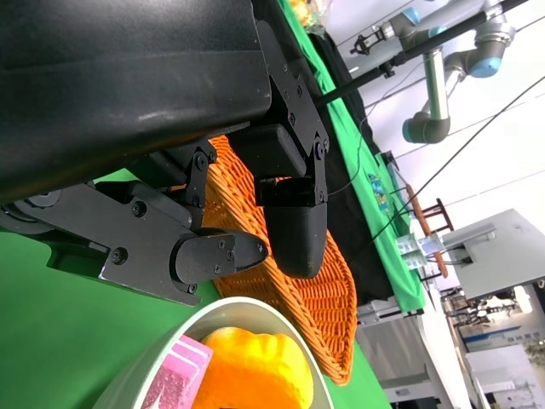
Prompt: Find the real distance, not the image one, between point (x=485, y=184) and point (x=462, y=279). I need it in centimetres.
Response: 85 centimeters.

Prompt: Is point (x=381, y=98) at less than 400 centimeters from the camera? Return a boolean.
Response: True

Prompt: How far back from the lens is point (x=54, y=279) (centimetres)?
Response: 21 centimeters.

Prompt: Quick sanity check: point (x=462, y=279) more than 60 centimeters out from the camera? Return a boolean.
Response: True

